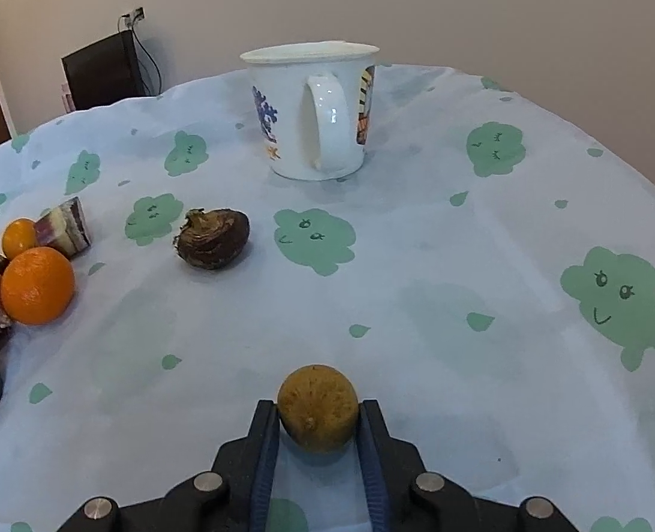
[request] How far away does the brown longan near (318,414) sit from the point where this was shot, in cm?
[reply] ~10.3 centimeters
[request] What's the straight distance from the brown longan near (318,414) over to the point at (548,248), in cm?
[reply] ~14.8 centimeters
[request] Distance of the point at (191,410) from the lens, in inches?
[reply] ~5.0 inches
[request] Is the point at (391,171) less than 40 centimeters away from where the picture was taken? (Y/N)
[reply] Y
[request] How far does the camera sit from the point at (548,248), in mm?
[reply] ~170 millimeters
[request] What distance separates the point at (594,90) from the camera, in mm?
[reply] ~751 millimeters
